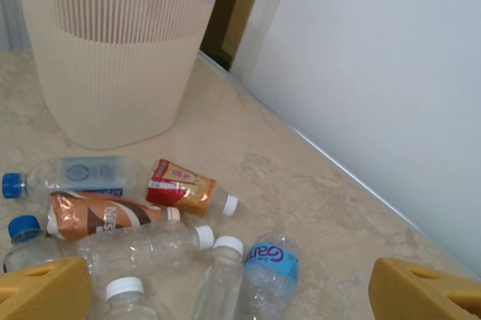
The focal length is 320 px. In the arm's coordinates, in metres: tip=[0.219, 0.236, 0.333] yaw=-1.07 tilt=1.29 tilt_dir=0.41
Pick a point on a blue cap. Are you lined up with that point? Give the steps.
Blue cap: at (11, 185)
Spot straight below the gripper: below the image
Offset right in the image ≈ -0.198 m
Offset up in the image ≈ 0.211 m
Image right, in the arm's axes = (cos(yaw), sin(yaw)) = (cos(-1.07), sin(-1.07)) = (0.480, -0.877)
Image up, in the arm's axes = (-sin(yaw), cos(yaw)) = (0.877, 0.480)
Move = offset right * image right + offset up * image up = -0.198 * (0.480, -0.877) + 0.211 * (0.877, 0.480) = (0.090, 0.275) m
Goal = tip + move = (0.219, 0.236) + (0.090, 0.275) = (0.309, 0.511) m
Distance to move = sqrt(0.090^2 + 0.275^2) = 0.289 m
Lined up (within 0.02 m)? 0.289 >= 0.02, so no
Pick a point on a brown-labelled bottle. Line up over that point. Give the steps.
Brown-labelled bottle: at (104, 215)
Spot straight below the gripper: below the image
Offset right in the image ≈ -0.080 m
Offset up in the image ≈ 0.185 m
Image right, in the arm's axes = (cos(yaw), sin(yaw)) = (cos(-1.07), sin(-1.07)) = (0.480, -0.877)
Image up, in the arm's axes = (-sin(yaw), cos(yaw)) = (0.877, 0.480)
Move = offset right * image right + offset up * image up = -0.080 * (0.480, -0.877) + 0.185 * (0.877, 0.480) = (0.124, 0.159) m
Goal = tip + move = (0.219, 0.236) + (0.124, 0.159) = (0.343, 0.395) m
Distance to move = sqrt(0.124^2 + 0.159^2) = 0.202 m
Lined up to begin with (within 0.02 m)? 0.202 >= 0.02, so no
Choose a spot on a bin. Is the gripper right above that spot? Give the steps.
Bin: at (116, 63)
Spot straight below the gripper: below the image
Offset right in the image ≈ -0.110 m
Offset up in the image ≈ 0.336 m
Image right, in the arm's axes = (cos(yaw), sin(yaw)) = (cos(-1.07), sin(-1.07)) = (0.480, -0.877)
Image up, in the arm's axes = (-sin(yaw), cos(yaw)) = (0.877, 0.480)
Move = offset right * image right + offset up * image up = -0.110 * (0.480, -0.877) + 0.336 * (0.877, 0.480) = (0.242, 0.258) m
Goal = tip + move = (0.219, 0.236) + (0.242, 0.258) = (0.461, 0.494) m
Distance to move = sqrt(0.242^2 + 0.258^2) = 0.354 m
Lined up (within 0.02 m)? 0.354 >= 0.02, so no
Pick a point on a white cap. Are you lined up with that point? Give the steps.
White cap: at (230, 206)
Spot straight below the gripper: below the image
Offset right in the image ≈ 0.083 m
Offset up in the image ≈ 0.246 m
Image right, in the arm's axes = (cos(yaw), sin(yaw)) = (cos(-1.07), sin(-1.07)) = (0.480, -0.877)
Image up, in the arm's axes = (-sin(yaw), cos(yaw)) = (0.877, 0.480)
Move = offset right * image right + offset up * image up = 0.083 * (0.480, -0.877) + 0.246 * (0.877, 0.480) = (0.256, 0.045) m
Goal = tip + move = (0.219, 0.236) + (0.256, 0.045) = (0.475, 0.281) m
Distance to move = sqrt(0.256^2 + 0.045^2) = 0.260 m
Lined up (within 0.02 m)? 0.260 >= 0.02, so no
